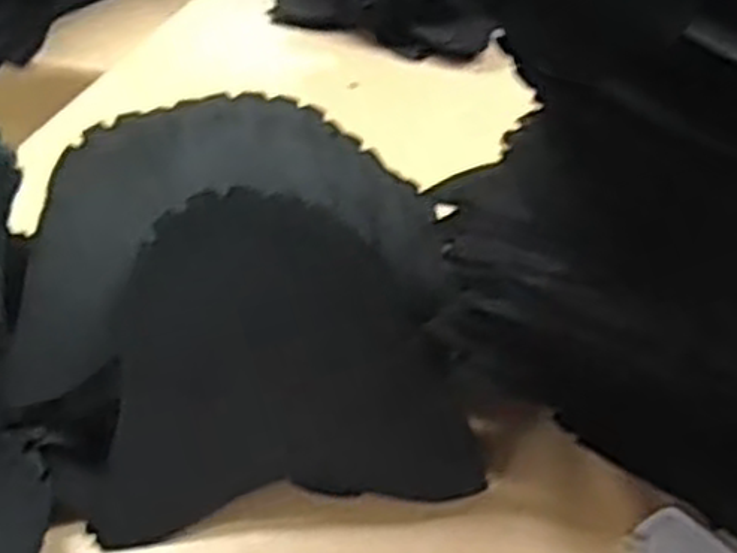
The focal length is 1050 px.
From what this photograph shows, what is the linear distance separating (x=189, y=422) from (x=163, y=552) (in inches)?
3.37

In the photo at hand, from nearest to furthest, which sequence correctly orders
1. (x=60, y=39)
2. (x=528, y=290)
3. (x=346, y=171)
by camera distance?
(x=528, y=290)
(x=346, y=171)
(x=60, y=39)

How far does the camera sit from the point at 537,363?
61.9 cm

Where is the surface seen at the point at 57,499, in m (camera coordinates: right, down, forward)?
(-0.204, 0.147, 0.680)

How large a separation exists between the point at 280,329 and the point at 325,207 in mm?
87

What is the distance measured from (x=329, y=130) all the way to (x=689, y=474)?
355 mm

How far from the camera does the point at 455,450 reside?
690 mm

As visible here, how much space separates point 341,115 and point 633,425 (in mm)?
560

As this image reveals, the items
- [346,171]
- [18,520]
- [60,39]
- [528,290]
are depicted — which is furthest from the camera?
[60,39]

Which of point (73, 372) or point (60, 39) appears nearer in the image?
point (73, 372)

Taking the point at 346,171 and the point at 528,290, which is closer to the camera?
the point at 528,290

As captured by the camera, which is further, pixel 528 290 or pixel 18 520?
pixel 18 520

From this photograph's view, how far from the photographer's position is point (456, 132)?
98.8 centimetres

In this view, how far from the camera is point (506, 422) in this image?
726 mm

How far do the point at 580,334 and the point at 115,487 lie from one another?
321 millimetres

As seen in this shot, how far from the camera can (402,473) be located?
27.20 inches

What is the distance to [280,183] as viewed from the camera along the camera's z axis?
2.371ft

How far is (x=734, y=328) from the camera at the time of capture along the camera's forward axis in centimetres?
49.0

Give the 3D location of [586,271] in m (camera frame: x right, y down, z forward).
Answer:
(0.117, -0.003, 0.566)

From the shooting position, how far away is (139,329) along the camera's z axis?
692 mm

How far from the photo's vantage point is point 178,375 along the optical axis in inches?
27.38

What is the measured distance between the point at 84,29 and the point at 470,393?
874 mm

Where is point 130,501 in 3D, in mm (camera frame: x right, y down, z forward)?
(-156, 148, 682)
